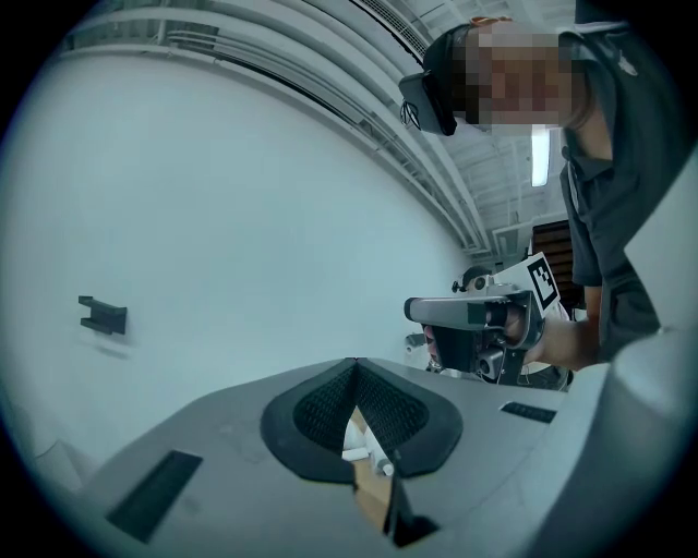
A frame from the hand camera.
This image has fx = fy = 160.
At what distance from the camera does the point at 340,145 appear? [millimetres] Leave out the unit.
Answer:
1058
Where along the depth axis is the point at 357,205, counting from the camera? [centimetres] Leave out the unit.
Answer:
107.3
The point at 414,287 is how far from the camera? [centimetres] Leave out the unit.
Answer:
141.8
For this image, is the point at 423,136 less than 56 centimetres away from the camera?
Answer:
no
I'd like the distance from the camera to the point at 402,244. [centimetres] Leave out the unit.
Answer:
138.5
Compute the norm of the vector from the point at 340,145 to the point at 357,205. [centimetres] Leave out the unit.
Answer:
52.9
